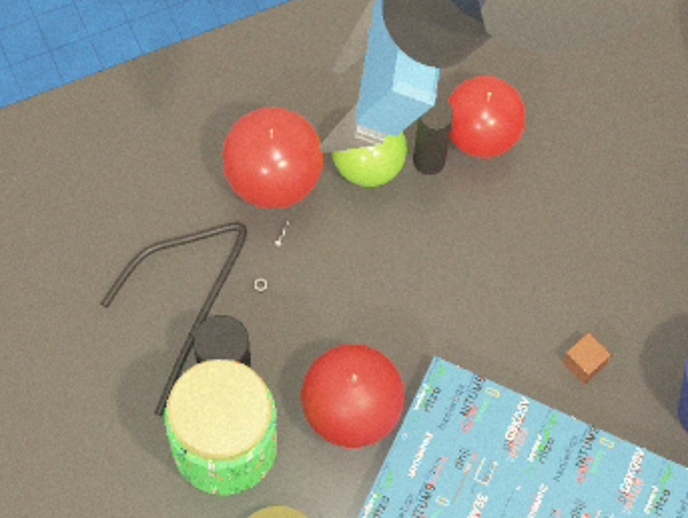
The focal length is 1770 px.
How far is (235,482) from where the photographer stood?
4.246 feet

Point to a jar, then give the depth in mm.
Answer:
[221,426], 1245 mm

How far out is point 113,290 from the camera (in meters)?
1.380

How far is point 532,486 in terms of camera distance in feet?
4.296

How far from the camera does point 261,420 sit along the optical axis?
1.247 meters

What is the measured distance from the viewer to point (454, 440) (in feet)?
4.337

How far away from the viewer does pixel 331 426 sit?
1.292 metres

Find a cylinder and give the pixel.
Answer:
(434, 137)

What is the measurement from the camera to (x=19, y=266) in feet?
4.572

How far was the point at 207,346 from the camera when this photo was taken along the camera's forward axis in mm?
1313
